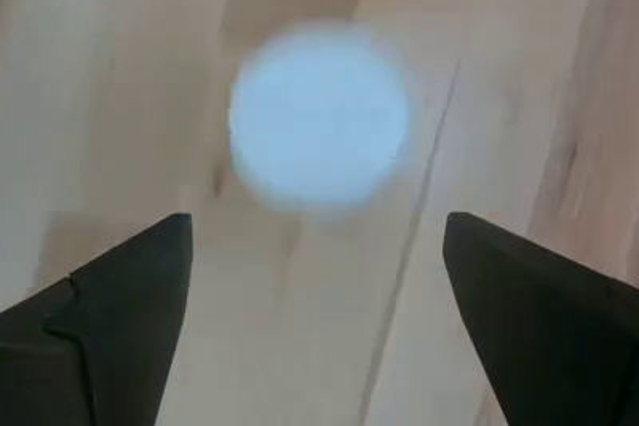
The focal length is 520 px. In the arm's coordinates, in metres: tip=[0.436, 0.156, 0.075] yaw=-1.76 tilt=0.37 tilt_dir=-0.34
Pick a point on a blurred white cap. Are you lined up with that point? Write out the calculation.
Blurred white cap: pixel (320, 115)
Where the gripper would land: (310, 220)
Error right in the image ≈ 0.002 m
Error up in the image ≈ 0.025 m
Image right, in the arm's axes = (cos(yaw), sin(yaw)) = (cos(-1.76), sin(-1.76)) = (-0.188, -0.982)
Image up, in the arm's axes = (-sin(yaw), cos(yaw)) = (0.982, -0.188)
Move = error right · image right + error up · image up = 0.002 · (-0.188, -0.982) + 0.025 · (0.982, -0.188) = (0.024, -0.007) m
Target = tip + move = (0.436, 0.156) + (0.024, -0.007) = (0.460, 0.149) m
Distance to move = √(0.024² + (-0.007)²) = 0.025 m
Lined up (within 0.02 m)? 0.025 ≥ 0.02, so no
